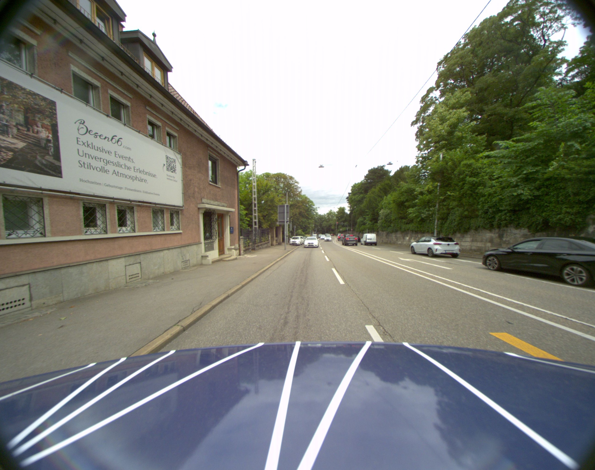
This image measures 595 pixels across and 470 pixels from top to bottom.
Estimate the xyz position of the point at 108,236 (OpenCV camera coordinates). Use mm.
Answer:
(-4961, -11, 5434)

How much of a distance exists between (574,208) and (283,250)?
735 inches

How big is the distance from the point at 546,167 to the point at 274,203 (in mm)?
21740

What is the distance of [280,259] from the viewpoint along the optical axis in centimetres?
1385

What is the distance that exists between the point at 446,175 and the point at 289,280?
1706 cm

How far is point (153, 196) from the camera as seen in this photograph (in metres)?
6.90

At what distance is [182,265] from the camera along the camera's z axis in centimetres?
833

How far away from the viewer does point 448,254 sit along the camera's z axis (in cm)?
1269

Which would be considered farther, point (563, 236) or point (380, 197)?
point (380, 197)

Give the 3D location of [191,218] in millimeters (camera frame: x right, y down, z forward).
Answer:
(-4698, -812, 9179)

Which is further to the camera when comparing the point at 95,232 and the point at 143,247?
the point at 143,247

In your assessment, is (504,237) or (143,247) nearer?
(143,247)

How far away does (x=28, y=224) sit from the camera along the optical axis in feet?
13.3

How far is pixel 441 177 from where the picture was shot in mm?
17667

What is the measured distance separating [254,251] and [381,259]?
1112 centimetres

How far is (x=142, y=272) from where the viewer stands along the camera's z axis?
6.43 meters

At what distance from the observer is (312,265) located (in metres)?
11.3

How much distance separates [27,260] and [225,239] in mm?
8878

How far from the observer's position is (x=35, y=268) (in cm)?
402

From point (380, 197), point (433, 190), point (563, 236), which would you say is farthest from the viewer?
point (380, 197)

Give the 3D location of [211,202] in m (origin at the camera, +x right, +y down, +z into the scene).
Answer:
(-4.53, -1.81, 10.92)

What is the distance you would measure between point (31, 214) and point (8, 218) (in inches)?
11.7

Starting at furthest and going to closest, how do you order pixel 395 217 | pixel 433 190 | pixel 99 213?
pixel 395 217 > pixel 433 190 > pixel 99 213
